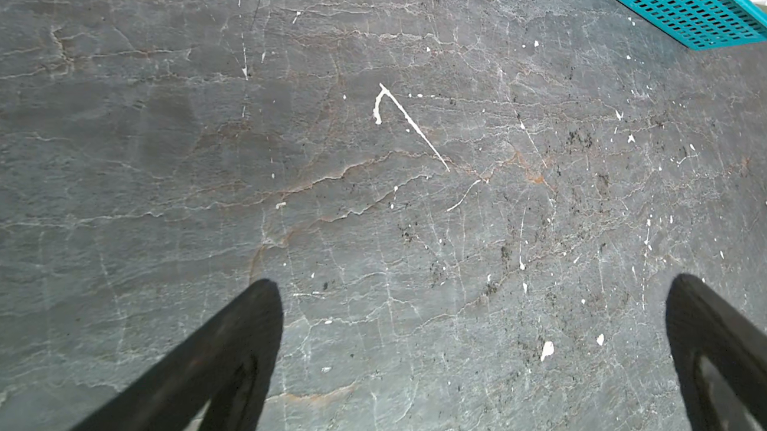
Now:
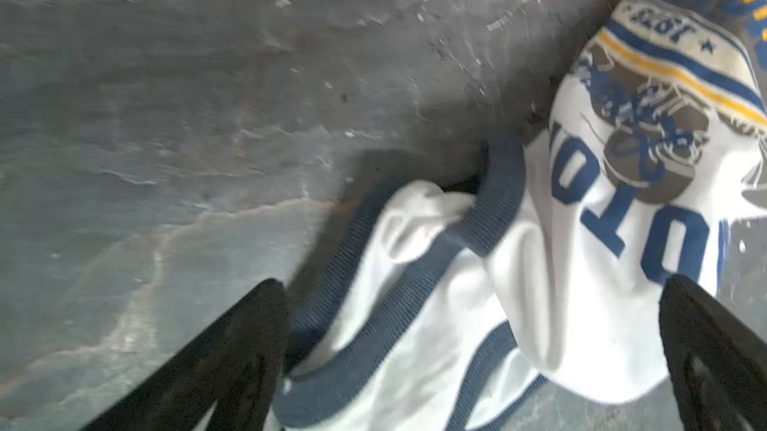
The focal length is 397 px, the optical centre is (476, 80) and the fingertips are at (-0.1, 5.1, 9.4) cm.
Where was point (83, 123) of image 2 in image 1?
[92, 335]
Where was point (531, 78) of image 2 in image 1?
[485, 251]
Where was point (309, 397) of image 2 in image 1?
out of view
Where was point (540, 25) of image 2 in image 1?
[490, 203]
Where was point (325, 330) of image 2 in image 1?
out of view
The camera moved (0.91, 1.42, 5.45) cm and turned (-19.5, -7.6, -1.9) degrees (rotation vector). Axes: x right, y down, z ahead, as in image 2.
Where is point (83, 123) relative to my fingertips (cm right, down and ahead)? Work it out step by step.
Same point in image 1: (92, 335)
Lens distortion: small
Corrected for the turn = (92, 335) rotated by (19.5, 7.6, 1.9) degrees = (217, 149)
Disparity in x = 217 - 83 = 134 px
Pixels from centre = 217 - 476 = -259 px
Depth = (focal length * move right - pixels from centre * move ahead) / disparity = (397 * 0.91 - (-259) * 5.45) / 134 = (361.27 - (-1411.55)) / 134 = 1772.82 / 134 = 13.2 cm
Right of the camera = (x - centre x) * depth / focal length = (83 - 476) * 13.2 / 397 = -13.1 cm
Down from the camera = (y - centre y) * depth / focal length = (123 - 80) * 13.2 / 397 = 1.4 cm
Offset = (right, down, depth) - fingertips = (-13.1, 1.4, 13.2) - (-0.1, 5.1, 9.4) = (-13.0, -3.7, 3.8) cm
Would the fingertips close on that exact spot? no
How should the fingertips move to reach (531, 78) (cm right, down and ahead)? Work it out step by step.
Same point in image 1: (485, 251)
Lens distortion: small, but non-square pixels can throw off triangulation
Depth ~ 22.0 cm
Right of the camera = (x - centre x) * depth / focal length = (531 - 476) * 22.0 / 397 = 3.0 cm
Down from the camera = (y - centre y) * depth / focal length = (78 - 80) * 22.0 / 397 = -0.1 cm
Offset = (right, down, depth) - fingertips = (3.0, -0.1, 22.0) - (-0.1, 5.1, 9.4) = (3.1, -5.2, 12.6) cm
Would the fingertips close on that exact spot? no
